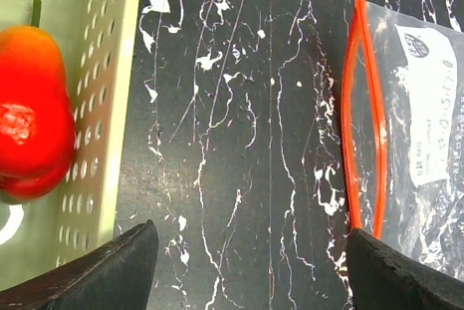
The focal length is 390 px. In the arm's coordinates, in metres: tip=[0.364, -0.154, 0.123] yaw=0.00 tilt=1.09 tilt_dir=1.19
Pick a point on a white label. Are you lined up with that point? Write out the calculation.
White label: at (432, 64)
Going straight down, the gripper lands at: (148, 229)
Error right in the image: about 0.209 m
Error up in the image: about 0.133 m
Image right, in the arm's axes = (cos(yaw), sin(yaw)) = (cos(0.00), sin(0.00)) = (1.000, 0.000)
Image up, in the arm's axes = (-sin(yaw), cos(yaw)) = (0.000, 1.000)
Move = error right * image right + error up * image up = 0.209 * (1.000, 0.000) + 0.133 * (0.000, 1.000) = (0.209, 0.133) m
Goal = tip + move = (0.364, -0.154) + (0.209, 0.133) = (0.573, -0.021) m
Length of the move = sqrt(0.209^2 + 0.133^2) = 0.248 m
Lined up (within 0.02 m)? 0.248 >= 0.02, so no
